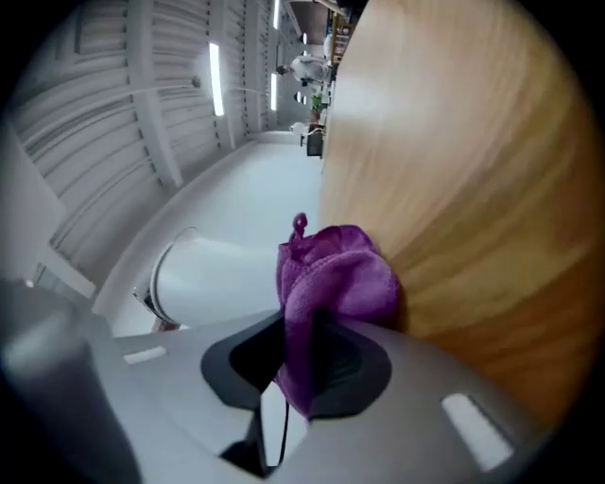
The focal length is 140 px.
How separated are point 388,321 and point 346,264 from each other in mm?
57

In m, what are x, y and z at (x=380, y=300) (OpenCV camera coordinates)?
(0.056, 0.043, 0.091)

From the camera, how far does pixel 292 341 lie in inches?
3.24

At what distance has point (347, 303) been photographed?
97 millimetres

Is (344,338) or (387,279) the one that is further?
(387,279)

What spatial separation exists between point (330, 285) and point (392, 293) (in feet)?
0.153

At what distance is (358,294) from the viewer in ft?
0.319

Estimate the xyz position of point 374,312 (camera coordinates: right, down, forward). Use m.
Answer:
(0.052, 0.052, 0.091)

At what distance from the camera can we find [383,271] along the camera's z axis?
9.4 cm

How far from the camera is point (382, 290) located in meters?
0.092

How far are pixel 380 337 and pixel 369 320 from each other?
1.36 inches

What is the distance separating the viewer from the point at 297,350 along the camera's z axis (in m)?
0.082

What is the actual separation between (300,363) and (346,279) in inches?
2.72

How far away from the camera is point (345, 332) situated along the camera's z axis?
0.067 metres

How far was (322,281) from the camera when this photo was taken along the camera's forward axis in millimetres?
91

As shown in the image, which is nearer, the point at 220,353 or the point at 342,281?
the point at 220,353

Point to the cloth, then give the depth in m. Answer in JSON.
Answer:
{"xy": [331, 285], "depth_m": 0.094}

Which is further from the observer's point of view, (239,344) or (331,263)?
(331,263)
